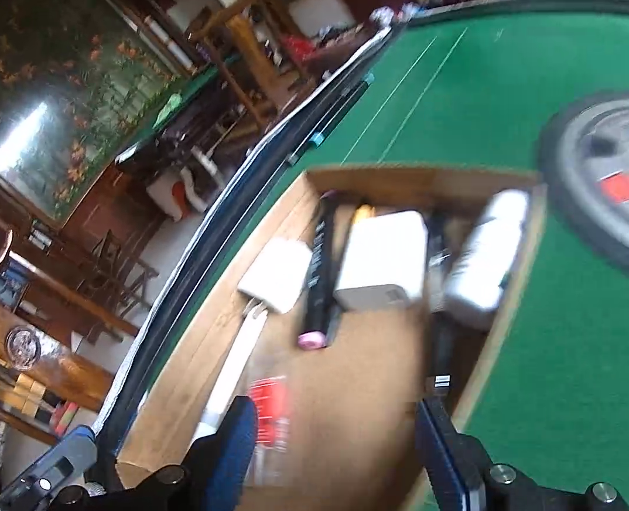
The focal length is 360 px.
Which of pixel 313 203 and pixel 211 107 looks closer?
pixel 313 203

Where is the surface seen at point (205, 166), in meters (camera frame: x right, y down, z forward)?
(-0.604, -0.506, 1.903)

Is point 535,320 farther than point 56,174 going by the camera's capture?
No

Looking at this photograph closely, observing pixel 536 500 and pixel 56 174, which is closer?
pixel 536 500

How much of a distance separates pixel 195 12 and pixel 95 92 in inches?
48.91

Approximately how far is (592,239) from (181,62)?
3.656m

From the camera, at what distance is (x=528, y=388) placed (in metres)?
0.150

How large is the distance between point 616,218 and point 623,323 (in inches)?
2.99

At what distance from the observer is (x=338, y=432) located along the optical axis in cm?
18.9

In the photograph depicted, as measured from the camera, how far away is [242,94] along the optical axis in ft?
4.091

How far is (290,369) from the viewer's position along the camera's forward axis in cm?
23.6

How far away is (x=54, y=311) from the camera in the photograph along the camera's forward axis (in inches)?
93.65

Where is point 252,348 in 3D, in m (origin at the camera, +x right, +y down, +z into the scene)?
(-0.047, 0.069, 0.263)

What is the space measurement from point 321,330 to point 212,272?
18.8 cm

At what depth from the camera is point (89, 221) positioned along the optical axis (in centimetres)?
244.4

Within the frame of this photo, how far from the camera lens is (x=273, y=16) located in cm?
250.8

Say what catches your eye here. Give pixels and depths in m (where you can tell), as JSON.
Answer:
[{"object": "clear red-labelled tube", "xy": [270, 413]}, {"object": "shallow cardboard box", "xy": [200, 348], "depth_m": 0.266}]

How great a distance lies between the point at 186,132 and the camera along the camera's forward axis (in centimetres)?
156.6
